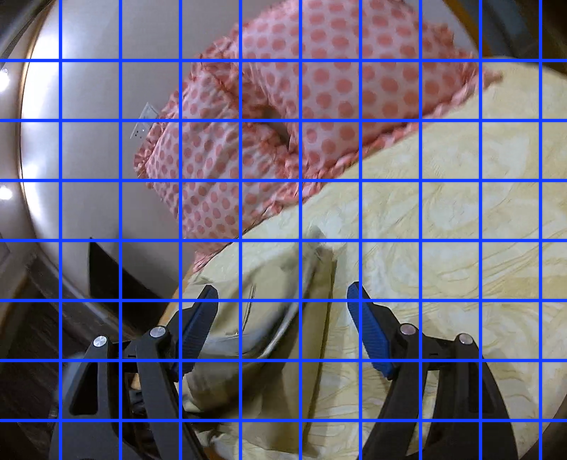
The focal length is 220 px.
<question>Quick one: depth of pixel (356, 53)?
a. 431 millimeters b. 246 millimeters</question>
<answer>b</answer>
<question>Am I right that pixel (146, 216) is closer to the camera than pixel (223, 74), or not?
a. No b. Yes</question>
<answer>a</answer>
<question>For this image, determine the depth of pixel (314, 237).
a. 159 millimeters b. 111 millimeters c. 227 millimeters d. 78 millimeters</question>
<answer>c</answer>
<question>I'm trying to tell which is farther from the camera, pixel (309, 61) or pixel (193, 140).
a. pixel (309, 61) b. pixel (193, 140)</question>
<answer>b</answer>
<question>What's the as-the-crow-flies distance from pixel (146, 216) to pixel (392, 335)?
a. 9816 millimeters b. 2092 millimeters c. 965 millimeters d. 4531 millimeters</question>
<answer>c</answer>
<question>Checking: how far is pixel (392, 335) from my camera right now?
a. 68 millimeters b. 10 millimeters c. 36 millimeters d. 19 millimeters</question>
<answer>a</answer>
